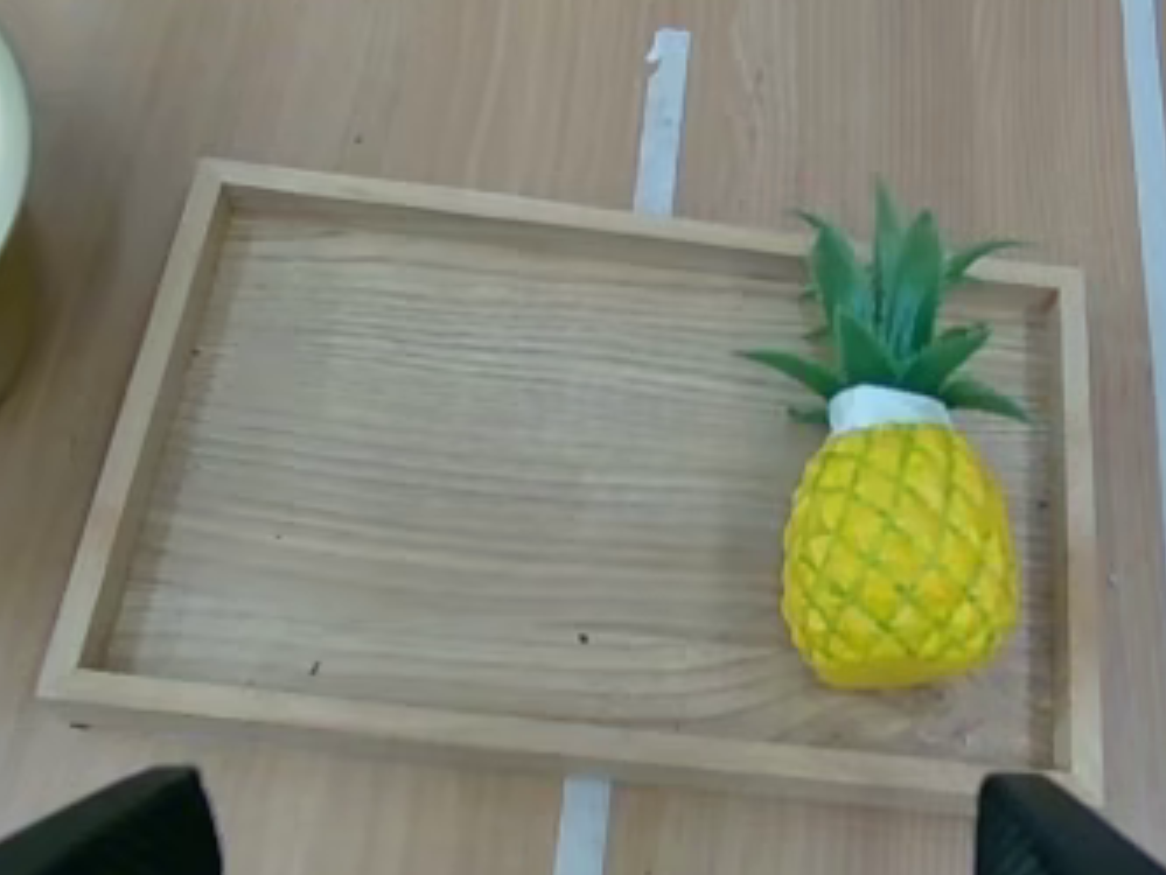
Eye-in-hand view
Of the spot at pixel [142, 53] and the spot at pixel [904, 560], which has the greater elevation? spot at pixel [904, 560]
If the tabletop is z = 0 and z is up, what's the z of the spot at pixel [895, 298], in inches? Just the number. 2.5
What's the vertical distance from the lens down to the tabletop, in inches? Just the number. 13.9
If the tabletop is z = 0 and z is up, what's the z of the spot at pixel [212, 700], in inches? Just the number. 0.9
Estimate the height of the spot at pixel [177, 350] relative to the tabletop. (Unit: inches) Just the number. 0.8
